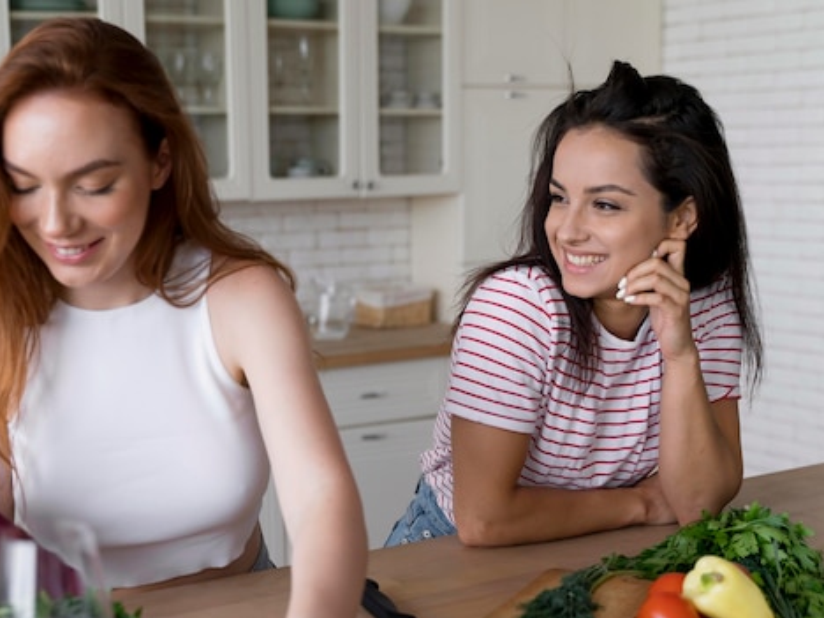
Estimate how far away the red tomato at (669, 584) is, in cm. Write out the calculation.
Edges: (651, 583), (683, 584)
True size: about 4.1 cm
Apparent size = sqrt((683 - 651)^2 + (584 - 583)^2) = 32 px
Focal length: about 1230 px
Distance = focal length * true size / apparent size = 1230 * 4.1 / 32 = 157.6 cm
